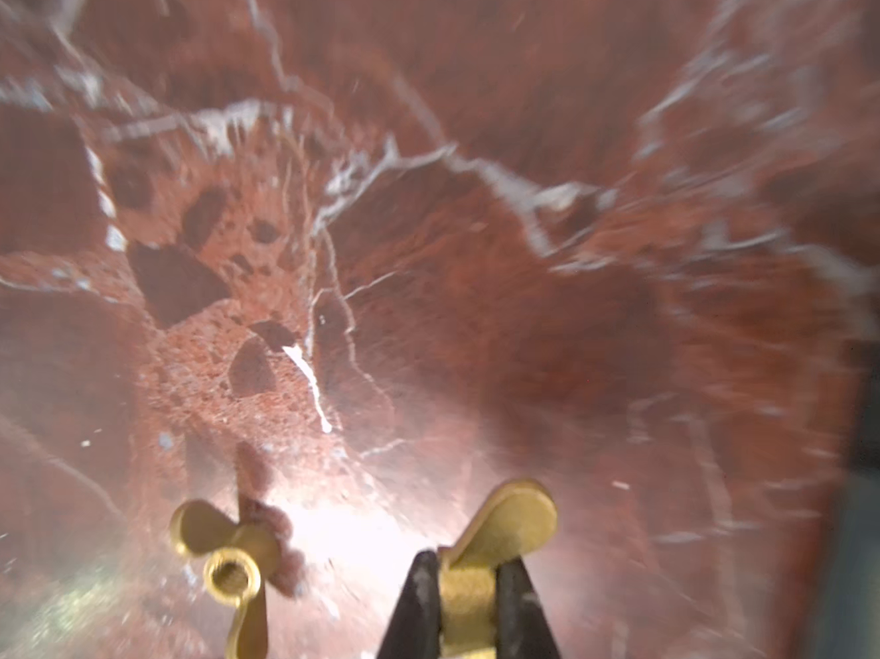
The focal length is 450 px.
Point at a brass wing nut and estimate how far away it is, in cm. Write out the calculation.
Pixel: (241, 547)
Edge pixels: (206, 501), (268, 641)
Span in pixels = sqrt((268 - 206)^2 + (641 - 501)^2) = 153 px
Real span: about 4.3 cm
Depth = focal length * real span / span in pixels = 450 * 4.3 / 153 = 12.6 cm
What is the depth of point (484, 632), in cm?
8.9
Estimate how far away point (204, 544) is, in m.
0.123
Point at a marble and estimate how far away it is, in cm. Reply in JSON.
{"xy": [329, 221], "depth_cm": 12.7}
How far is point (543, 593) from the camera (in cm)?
13.6
